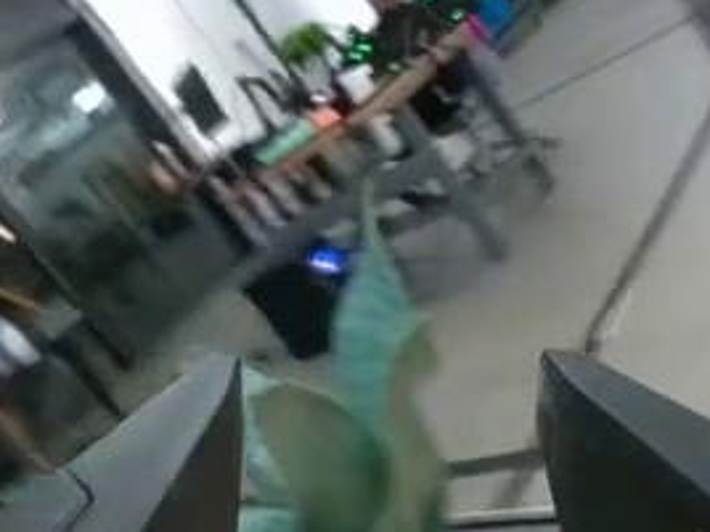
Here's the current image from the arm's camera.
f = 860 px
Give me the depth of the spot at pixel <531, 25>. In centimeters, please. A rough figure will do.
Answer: 600 cm.
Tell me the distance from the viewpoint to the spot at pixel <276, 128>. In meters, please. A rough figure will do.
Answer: 4.24 m.
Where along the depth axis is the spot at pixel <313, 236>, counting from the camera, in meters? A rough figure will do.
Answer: 3.99 m.
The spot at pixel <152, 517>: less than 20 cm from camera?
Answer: Yes.
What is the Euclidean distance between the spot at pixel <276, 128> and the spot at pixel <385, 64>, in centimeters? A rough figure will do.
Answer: 69 cm.
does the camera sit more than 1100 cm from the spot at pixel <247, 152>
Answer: No.
